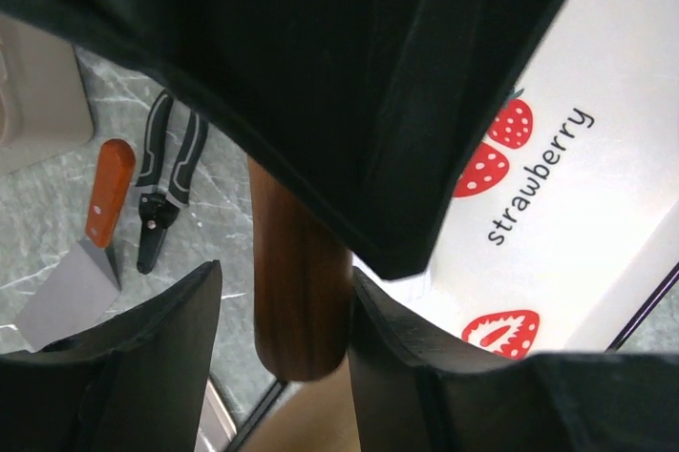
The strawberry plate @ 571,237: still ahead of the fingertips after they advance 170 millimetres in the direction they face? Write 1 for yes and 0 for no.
0
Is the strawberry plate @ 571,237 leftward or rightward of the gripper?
right
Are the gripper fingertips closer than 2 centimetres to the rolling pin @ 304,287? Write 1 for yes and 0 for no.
0
